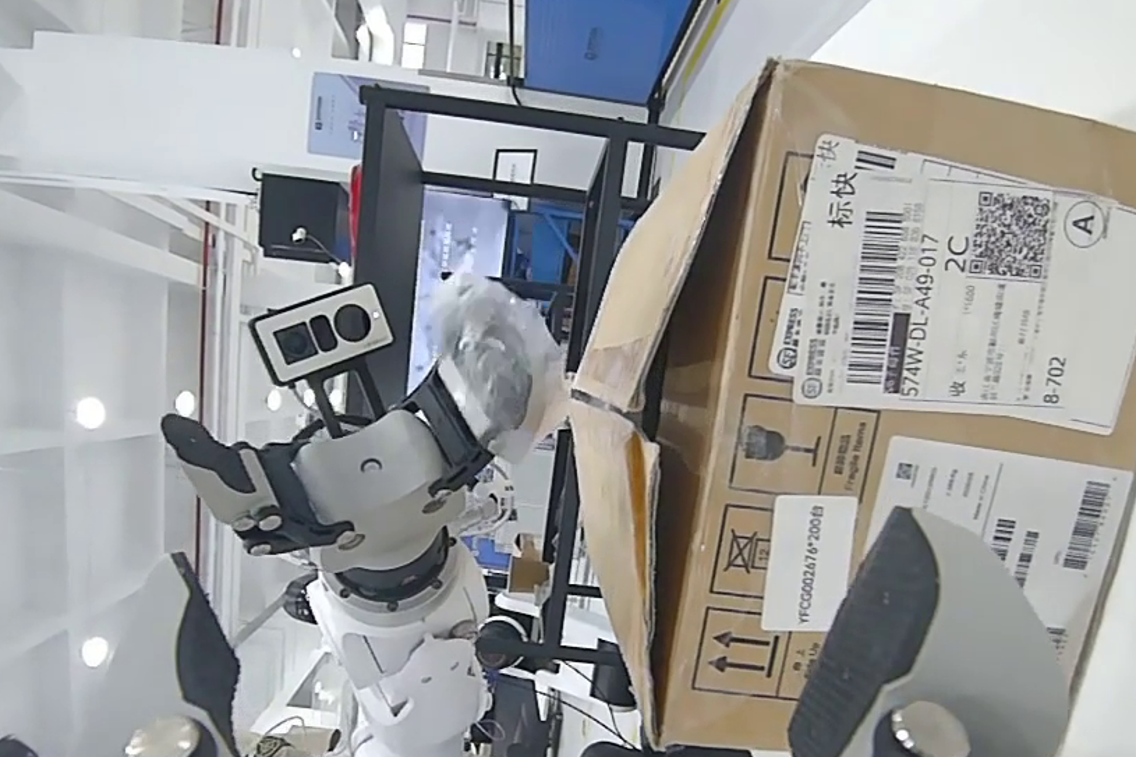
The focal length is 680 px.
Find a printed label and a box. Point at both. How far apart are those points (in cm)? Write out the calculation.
Printed label: pixel (816, 555), depth ≈ 24.0 cm
Box: pixel (871, 264), depth ≈ 22.0 cm
Offset across the image ≈ 10.0 cm
Depth offset = 24.0 − 22.0 = 2.0 cm
Straight-line distance = √(offset across the image² + depth offset²) = √(10.0² + 2.0²) = 10.2 cm
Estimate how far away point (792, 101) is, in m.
0.21
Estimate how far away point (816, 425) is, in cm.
23.1
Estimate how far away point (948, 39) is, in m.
0.39
